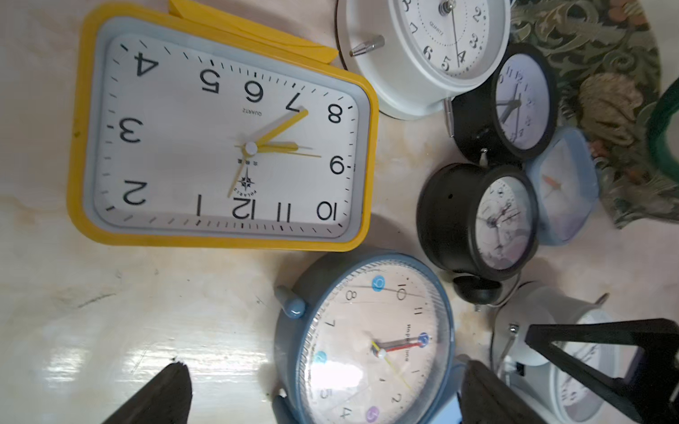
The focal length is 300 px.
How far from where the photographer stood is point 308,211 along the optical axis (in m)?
0.17

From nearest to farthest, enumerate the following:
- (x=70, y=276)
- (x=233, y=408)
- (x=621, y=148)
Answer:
(x=70, y=276), (x=233, y=408), (x=621, y=148)

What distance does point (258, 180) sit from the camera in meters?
0.16

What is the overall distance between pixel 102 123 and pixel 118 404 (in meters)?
0.14

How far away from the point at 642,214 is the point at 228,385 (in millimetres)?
487

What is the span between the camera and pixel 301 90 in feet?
0.55

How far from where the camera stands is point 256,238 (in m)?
0.16

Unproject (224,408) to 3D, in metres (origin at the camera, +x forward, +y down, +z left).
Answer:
(0.183, 0.114, 0.071)

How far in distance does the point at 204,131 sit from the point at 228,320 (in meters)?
0.11

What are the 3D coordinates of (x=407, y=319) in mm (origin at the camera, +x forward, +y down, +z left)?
(213, 70, -46)

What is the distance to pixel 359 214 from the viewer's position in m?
0.18

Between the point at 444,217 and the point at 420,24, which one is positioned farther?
the point at 444,217

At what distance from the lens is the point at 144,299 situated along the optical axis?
0.16 meters

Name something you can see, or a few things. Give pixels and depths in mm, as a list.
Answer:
- yellow rectangular clock (221, 139): 150 mm
- round blue-grey clock (367, 359): 197 mm

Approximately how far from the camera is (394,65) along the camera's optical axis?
7.66 inches

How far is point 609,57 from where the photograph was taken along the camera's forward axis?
272 mm

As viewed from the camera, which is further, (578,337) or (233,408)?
(578,337)

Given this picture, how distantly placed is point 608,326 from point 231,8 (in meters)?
0.31
